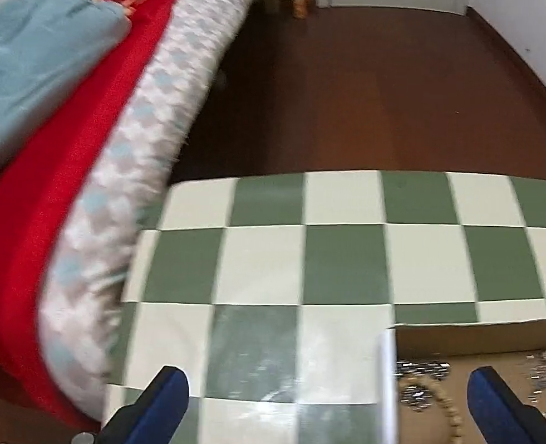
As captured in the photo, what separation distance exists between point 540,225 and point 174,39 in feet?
2.27

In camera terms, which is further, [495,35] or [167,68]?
[495,35]

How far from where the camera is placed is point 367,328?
0.804ft

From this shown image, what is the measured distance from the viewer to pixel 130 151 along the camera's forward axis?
422mm

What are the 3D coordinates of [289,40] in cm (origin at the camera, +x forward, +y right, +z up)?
(149.9, 4.9, 88.7)

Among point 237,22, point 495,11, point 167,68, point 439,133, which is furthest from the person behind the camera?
point 495,11

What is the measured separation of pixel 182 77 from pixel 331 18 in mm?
1475

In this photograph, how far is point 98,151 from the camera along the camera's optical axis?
405 millimetres

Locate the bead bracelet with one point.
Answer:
(452, 442)

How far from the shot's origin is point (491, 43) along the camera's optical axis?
138.0cm

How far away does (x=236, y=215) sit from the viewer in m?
0.33

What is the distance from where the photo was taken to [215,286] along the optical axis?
290 mm

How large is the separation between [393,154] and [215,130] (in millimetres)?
584

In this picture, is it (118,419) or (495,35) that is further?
(495,35)

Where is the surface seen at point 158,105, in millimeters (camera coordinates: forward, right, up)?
(485, -179, 181)

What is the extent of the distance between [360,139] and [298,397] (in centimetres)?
89.1

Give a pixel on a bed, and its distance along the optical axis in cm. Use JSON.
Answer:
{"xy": [62, 203], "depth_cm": 34.0}

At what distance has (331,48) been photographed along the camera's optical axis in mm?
1392

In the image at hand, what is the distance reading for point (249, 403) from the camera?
0.744 ft
